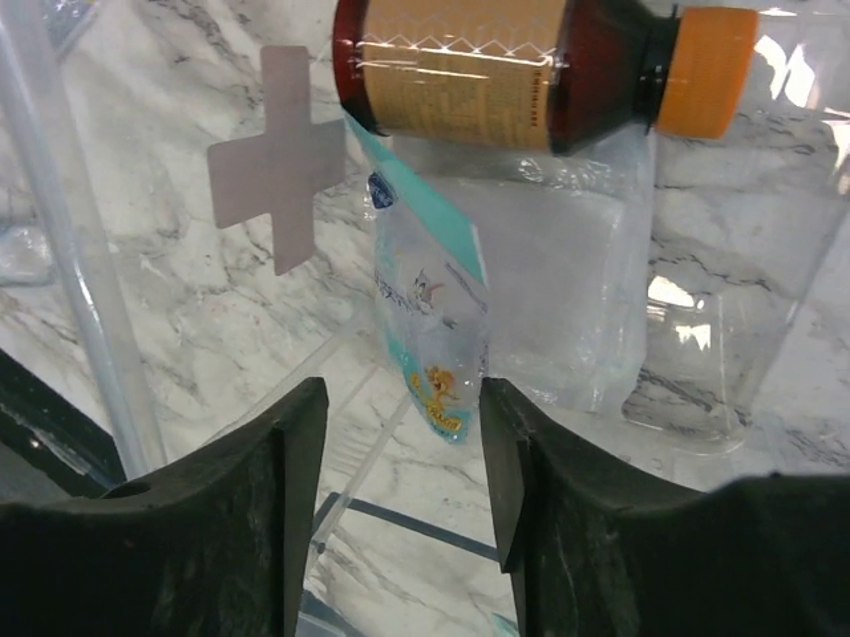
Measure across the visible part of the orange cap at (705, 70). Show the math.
Physical size ≈ 1.6 cm
Endpoints: (672, 63), (744, 80)
Size in pixels = √((744 − 672)² + (80 − 63)²) = 74 px
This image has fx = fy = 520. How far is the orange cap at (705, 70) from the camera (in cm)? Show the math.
Distance from the camera = focal length × physical size / size in pixels = 520 × 1.6 / 74 = 11.2 cm
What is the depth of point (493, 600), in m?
0.30
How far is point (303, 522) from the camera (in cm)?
11.3
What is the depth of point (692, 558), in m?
0.04
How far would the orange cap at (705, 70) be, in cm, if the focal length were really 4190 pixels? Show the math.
Distance from the camera = focal length × physical size / size in pixels = 4190 × 1.6 / 74 = 90.6 cm
